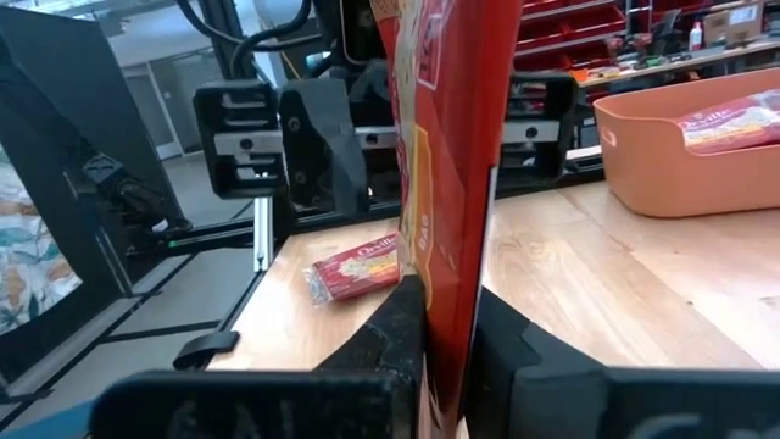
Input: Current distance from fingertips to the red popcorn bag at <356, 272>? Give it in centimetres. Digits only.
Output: 32.4
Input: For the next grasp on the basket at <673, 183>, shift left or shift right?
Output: right
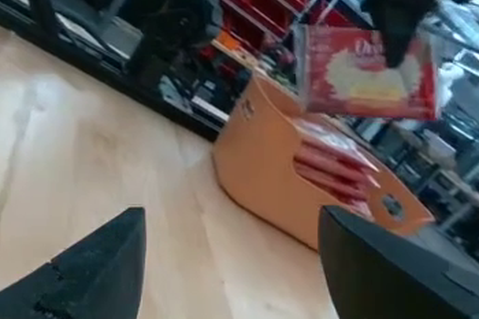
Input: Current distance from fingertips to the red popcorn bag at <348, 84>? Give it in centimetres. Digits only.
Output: 43.2
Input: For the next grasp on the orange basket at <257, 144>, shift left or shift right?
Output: right
